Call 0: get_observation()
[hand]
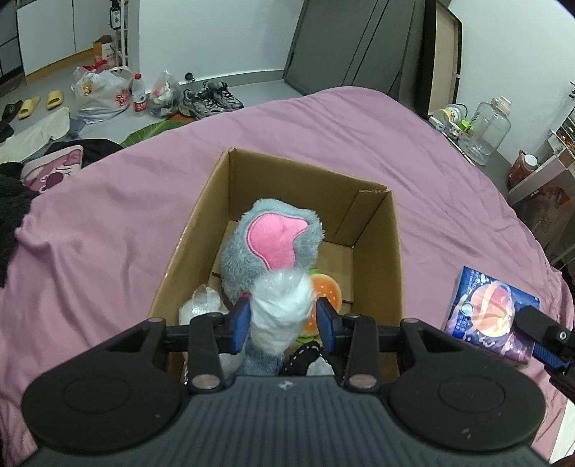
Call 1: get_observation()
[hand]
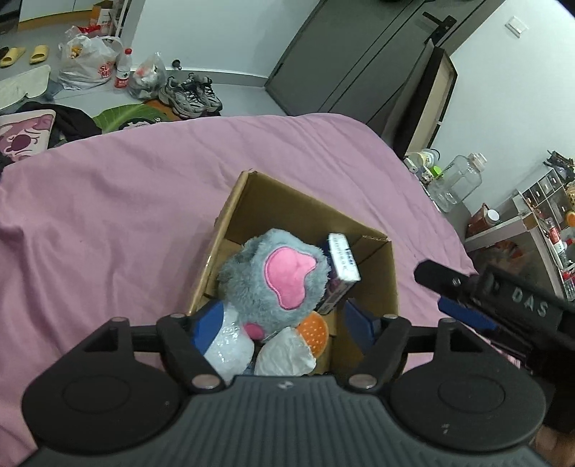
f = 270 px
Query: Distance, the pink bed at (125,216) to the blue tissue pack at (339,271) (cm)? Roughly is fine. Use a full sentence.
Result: The estimated distance from the blue tissue pack at (339,271) to the pink bed at (125,216) is 20 cm.
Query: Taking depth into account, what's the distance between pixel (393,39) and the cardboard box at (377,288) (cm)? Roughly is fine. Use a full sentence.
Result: Measured in 3D, the distance from pixel (393,39) to the cardboard box at (377,288) is 121 cm.
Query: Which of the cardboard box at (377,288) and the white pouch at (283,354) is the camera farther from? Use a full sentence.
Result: In terms of distance to the camera, between the cardboard box at (377,288) and the white pouch at (283,354) the larger belongs to the cardboard box.
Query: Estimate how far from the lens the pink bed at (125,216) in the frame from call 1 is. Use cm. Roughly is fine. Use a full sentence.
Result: The camera sees the pink bed at (125,216) in the frame from call 1 at a depth of 22 cm.
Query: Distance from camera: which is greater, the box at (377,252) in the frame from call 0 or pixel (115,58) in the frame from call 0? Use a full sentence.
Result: Checking the box at (377,252) in the frame from call 0 against pixel (115,58) in the frame from call 0, the farther from the camera turns out to be pixel (115,58) in the frame from call 0.
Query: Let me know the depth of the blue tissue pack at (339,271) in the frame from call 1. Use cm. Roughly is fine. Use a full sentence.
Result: The camera's distance to the blue tissue pack at (339,271) in the frame from call 1 comes out to 21 cm.
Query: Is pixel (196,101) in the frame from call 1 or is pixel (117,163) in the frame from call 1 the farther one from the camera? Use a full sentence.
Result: Measured from the camera, the farther of pixel (196,101) in the frame from call 1 and pixel (117,163) in the frame from call 1 is pixel (196,101) in the frame from call 1.
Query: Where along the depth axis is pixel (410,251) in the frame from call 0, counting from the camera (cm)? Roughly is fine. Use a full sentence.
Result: The camera depth at pixel (410,251) in the frame from call 0 is 30 cm.
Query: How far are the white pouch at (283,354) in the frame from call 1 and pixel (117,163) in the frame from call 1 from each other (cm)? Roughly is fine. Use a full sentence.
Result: The white pouch at (283,354) in the frame from call 1 and pixel (117,163) in the frame from call 1 are 25 cm apart.
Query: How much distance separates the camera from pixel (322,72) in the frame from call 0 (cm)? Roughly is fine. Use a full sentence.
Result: The range from the camera to pixel (322,72) in the frame from call 0 is 123 cm.
